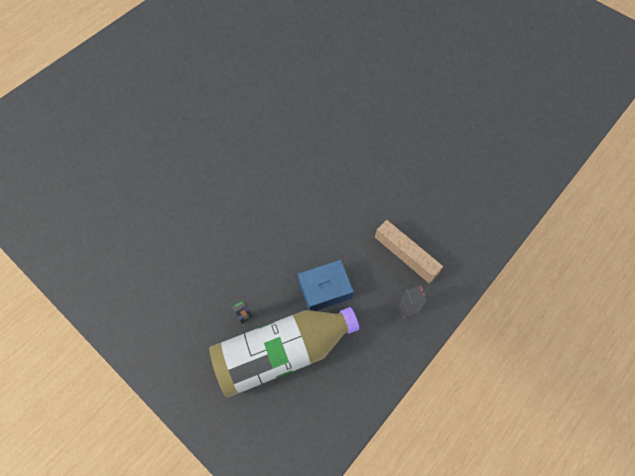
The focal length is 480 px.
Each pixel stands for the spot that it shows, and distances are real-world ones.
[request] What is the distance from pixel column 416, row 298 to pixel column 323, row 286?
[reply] 0.121 m
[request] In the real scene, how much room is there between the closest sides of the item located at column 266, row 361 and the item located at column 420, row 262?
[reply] 0.110 m
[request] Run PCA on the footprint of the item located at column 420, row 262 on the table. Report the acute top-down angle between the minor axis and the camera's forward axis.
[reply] 44°
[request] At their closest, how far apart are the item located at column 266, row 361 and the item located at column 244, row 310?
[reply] 0.023 m
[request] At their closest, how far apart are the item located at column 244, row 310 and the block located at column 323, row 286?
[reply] 0.073 m
